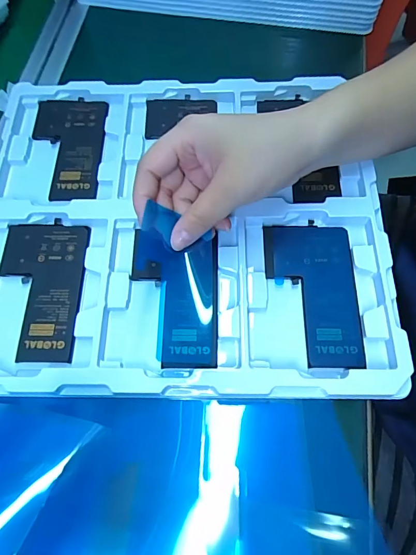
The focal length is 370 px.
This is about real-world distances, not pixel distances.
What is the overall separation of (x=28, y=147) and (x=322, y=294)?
11.20 inches

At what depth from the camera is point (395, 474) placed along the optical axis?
0.33 meters

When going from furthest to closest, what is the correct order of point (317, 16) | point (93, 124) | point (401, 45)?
point (401, 45), point (317, 16), point (93, 124)

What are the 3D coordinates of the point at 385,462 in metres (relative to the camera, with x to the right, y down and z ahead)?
(0.157, 0.164, 0.332)

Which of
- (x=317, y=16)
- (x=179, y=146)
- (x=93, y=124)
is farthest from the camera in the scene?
(x=317, y=16)

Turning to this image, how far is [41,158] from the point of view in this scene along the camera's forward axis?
33.5 cm

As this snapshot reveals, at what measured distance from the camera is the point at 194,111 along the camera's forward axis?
348 millimetres

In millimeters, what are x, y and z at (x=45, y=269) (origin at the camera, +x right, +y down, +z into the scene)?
(-125, -6, 288)

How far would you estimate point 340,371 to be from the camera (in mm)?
256

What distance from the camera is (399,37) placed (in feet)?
4.32

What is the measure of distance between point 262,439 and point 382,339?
0.353 ft

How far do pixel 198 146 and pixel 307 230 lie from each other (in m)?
0.11

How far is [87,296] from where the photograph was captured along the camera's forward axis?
27.7cm

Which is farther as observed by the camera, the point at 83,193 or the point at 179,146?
the point at 83,193

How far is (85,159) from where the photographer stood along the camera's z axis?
0.33m

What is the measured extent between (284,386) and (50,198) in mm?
240

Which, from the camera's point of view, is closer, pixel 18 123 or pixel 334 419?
pixel 334 419

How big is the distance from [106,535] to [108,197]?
0.759 feet

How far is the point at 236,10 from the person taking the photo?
0.39 m

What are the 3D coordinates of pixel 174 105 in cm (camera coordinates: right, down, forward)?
(-3.1, -15.9, 34.8)

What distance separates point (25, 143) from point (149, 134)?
0.11 meters

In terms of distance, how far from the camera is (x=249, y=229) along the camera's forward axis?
0.972 ft

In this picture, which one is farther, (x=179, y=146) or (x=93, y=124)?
(x=93, y=124)
